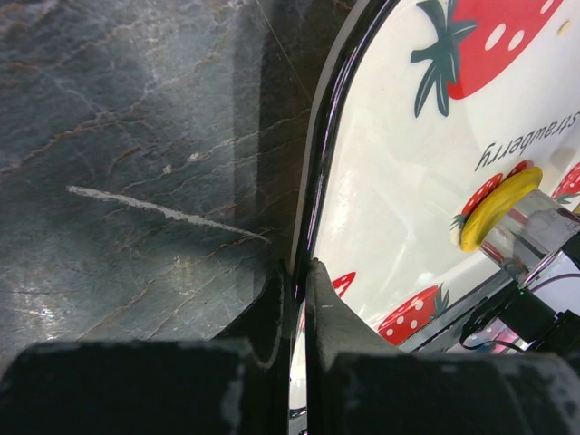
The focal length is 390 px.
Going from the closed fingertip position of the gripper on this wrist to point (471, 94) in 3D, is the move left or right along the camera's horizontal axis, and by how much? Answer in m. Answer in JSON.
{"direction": "right", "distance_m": 0.067}

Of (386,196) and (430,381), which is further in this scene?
(386,196)

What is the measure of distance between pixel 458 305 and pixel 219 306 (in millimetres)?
334

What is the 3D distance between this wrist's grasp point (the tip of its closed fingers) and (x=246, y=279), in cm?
2.1

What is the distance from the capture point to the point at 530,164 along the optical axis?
250 mm

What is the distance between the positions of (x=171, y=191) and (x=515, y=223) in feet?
0.733

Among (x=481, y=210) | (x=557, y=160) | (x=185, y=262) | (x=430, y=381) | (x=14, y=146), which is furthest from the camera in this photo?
(x=557, y=160)

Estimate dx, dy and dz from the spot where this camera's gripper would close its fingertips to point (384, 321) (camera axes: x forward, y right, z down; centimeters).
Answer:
(12.7, 6.3, 5.5)

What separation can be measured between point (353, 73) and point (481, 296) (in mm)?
437

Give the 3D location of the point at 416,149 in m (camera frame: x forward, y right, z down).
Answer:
(0.152, 0.050, -0.027)

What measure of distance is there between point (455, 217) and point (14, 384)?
9.09 inches

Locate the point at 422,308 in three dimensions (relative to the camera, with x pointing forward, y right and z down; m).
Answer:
(0.321, 0.110, 0.076)

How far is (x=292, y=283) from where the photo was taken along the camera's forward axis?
0.383 feet

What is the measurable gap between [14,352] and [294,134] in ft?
0.308

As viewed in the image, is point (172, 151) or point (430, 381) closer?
point (430, 381)

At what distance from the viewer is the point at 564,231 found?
9.06 inches

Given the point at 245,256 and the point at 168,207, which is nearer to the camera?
the point at 168,207

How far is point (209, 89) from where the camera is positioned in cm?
8.8

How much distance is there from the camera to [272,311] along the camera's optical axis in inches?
3.71

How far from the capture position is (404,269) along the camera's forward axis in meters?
0.234

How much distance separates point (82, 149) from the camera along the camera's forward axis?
0.080 meters

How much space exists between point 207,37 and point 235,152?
0.030 meters

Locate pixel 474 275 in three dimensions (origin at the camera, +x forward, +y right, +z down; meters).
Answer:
(0.357, 0.172, 0.054)

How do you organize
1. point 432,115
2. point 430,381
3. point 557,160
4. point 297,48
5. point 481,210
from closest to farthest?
point 430,381
point 297,48
point 432,115
point 481,210
point 557,160

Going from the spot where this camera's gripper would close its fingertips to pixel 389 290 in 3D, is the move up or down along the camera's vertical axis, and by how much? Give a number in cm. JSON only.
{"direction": "down", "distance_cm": 2.6}

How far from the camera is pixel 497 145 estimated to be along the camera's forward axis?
19.6 centimetres

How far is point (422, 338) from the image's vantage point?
40.1cm
